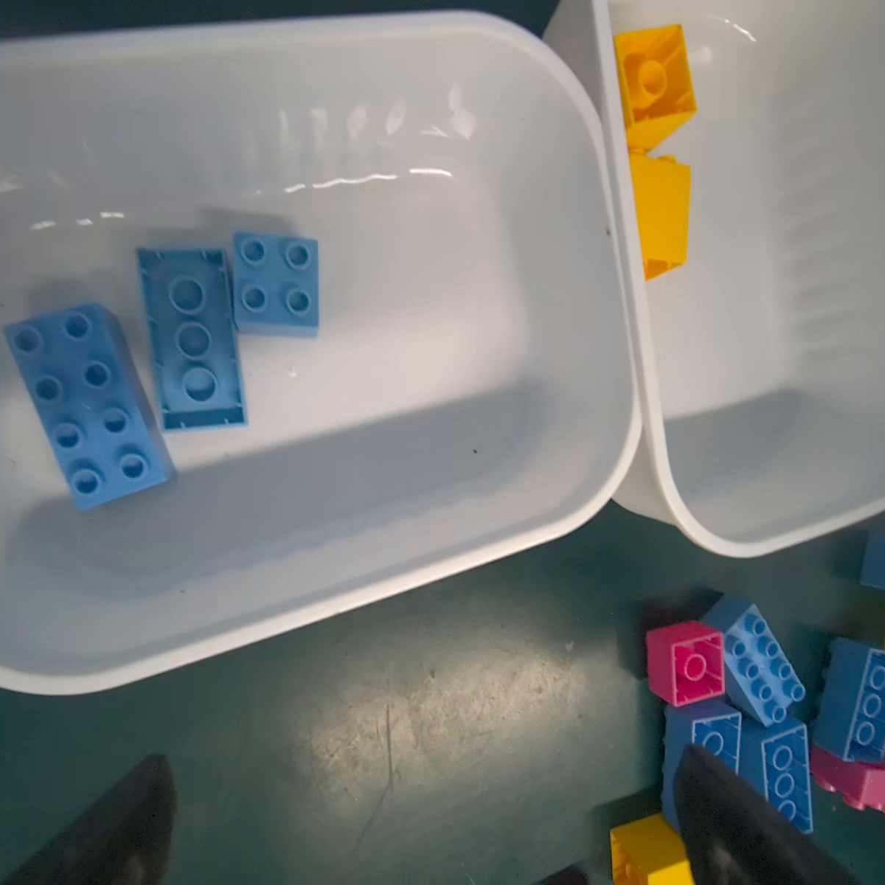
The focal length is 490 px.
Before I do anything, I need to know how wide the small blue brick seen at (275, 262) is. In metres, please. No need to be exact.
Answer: 0.03 m
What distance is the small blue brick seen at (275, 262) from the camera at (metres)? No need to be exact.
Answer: 0.19 m
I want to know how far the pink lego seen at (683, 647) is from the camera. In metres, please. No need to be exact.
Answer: 0.26 m
